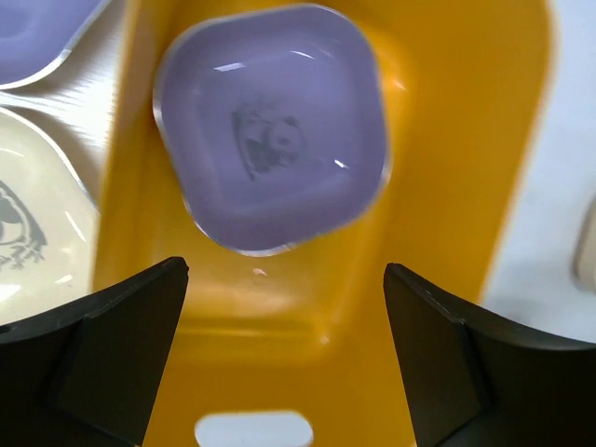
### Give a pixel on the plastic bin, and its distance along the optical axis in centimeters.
447,186, 25 cm

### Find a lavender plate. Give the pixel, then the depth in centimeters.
271,130, 26 cm

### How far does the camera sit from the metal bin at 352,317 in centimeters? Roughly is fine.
I don't see any metal bin in this image.

